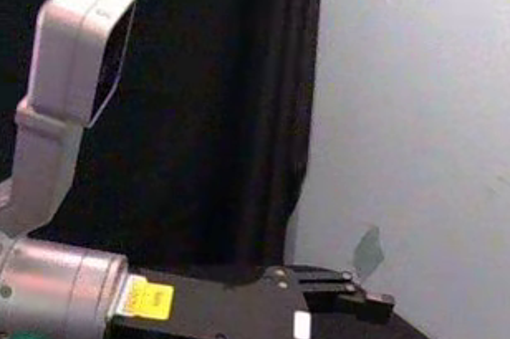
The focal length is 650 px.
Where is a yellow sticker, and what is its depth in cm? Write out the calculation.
Location: (144, 300)
Endpoints: (123, 294), (171, 301)
Span in the image = sqrt((171 - 123)^2 + (301 - 294)^2) = 49 px
Real span ≈ 2.3 cm
Distance from the camera = focal length * real span / span in the image = 650 * 2.3 / 49 = 30.5 cm
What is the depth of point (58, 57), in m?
0.22
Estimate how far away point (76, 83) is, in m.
0.23
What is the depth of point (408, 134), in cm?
73.6
